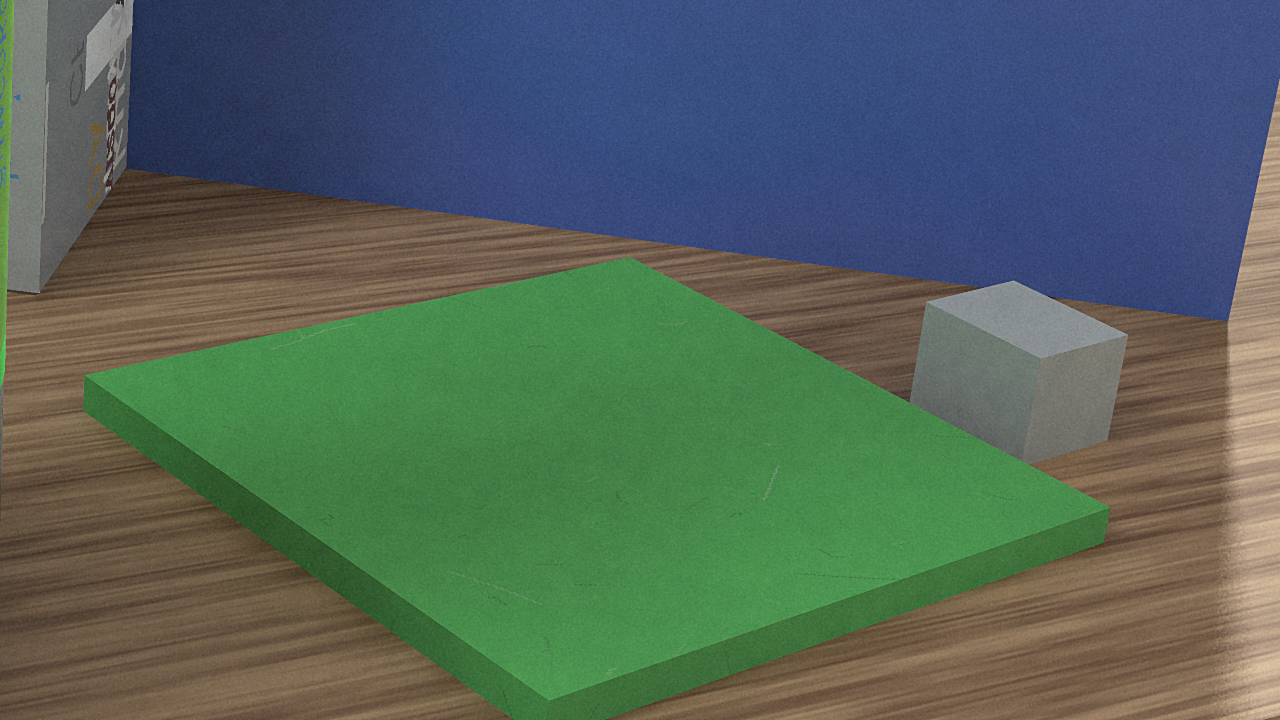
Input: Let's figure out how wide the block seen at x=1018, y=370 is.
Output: 3.2 centimeters
